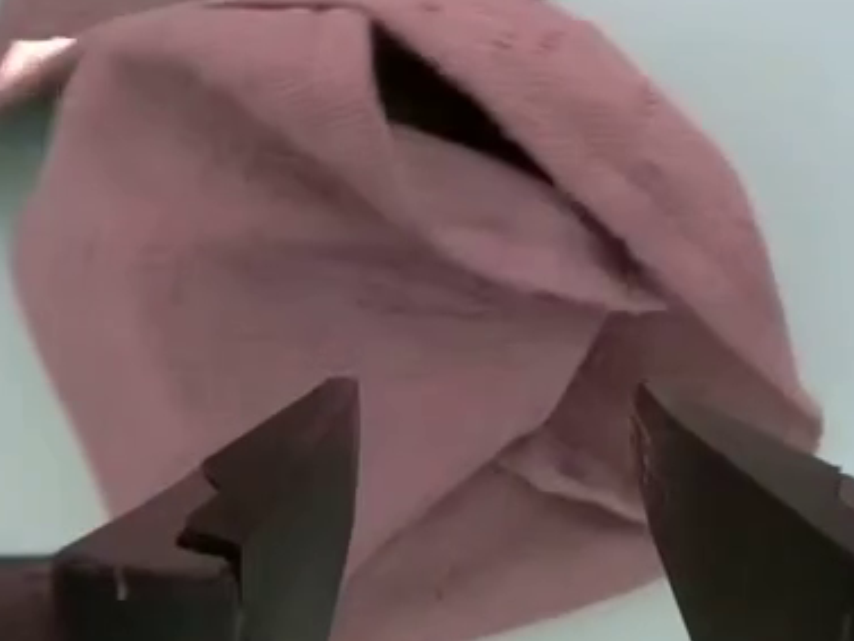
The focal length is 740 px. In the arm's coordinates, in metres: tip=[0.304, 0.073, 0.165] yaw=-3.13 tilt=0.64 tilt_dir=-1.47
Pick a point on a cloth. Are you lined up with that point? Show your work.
Cloth: pixel (433, 211)
Going straight down, the gripper lands at: (482, 455)
Gap right in the picture: about -0.011 m
Gap up in the picture: about 0.057 m
Picture right, in the arm's axes = (cos(yaw), sin(yaw)) = (cos(-3.13), sin(-3.13)) = (-1.000, -0.012)
Picture up, in the arm's axes = (-sin(yaw), cos(yaw)) = (0.012, -1.000)
Move = gap right * picture right + gap up * picture up = -0.011 * (-1.000, -0.012) + 0.057 * (0.012, -1.000) = (0.012, -0.057) m
Target = tip + move = (0.304, 0.073) + (0.012, -0.057) = (0.316, 0.016) m
Length of the move = sqrt(0.012^2 + (-0.057)^2) = 0.058 m
Lined up (within 0.02 m)? 0.058 >= 0.02, so no
